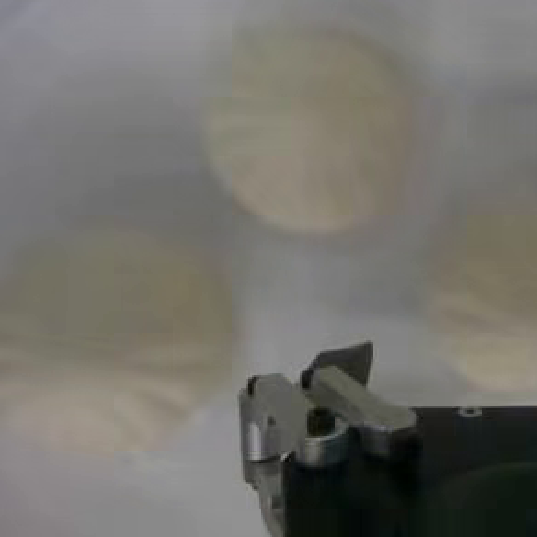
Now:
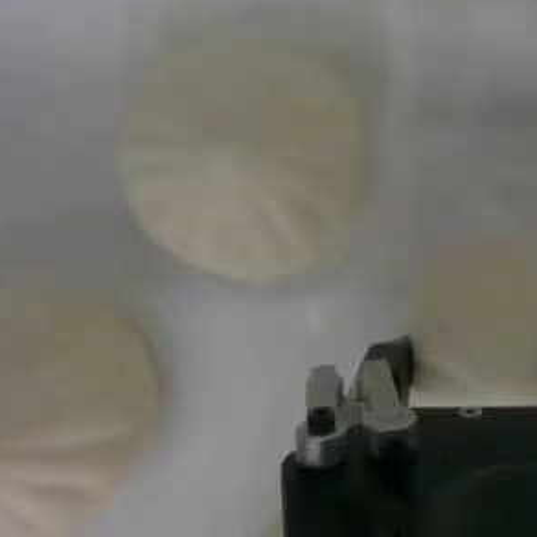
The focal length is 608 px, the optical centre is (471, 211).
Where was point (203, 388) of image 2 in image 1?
[264, 327]
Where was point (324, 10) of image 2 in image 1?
[375, 7]
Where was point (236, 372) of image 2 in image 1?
[292, 314]
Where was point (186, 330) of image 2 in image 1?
[252, 275]
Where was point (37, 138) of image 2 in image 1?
[136, 108]
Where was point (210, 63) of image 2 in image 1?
[280, 49]
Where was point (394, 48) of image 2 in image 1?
[432, 41]
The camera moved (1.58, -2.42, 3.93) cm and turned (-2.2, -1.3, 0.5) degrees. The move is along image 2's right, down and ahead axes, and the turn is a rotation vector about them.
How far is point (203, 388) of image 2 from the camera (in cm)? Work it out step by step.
Match in image 1: (264, 327)
Lens distortion: small
Corrected for the turn = (264, 327) rotated by (2.2, 1.3, -0.5) degrees = (281, 304)
Parallax in y = 304 - 388 = -84 px
Pixels from centre = 304 - 211 = 93 px
Depth = (focal length · move down - pixels from centre · move ahead) / parallax = (608 · (-2.42) - 93 · 3.93) / (-84) = (-1471.36 - 365.49) / (-84) = -1836.85 / (-84) = 21.9 cm
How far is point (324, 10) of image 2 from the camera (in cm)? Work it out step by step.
Match in image 1: (375, 7)
Lens distortion: small
Corrected for the turn = (375, 7) rotated by (2.2, 1.3, -0.5) degrees = (386, -18)
Parallax in x = 386 - 324 = 62 px
Pixels from centre = 386 - 471 = -85 px
Depth = (focal length · move right - pixels from centre · move ahead) / parallax = (608 · 1.58 - (-85) · 3.93) / 62 = (960.64 - (-334.05)) / 62 = 1294.69 / 62 = 20.9 cm
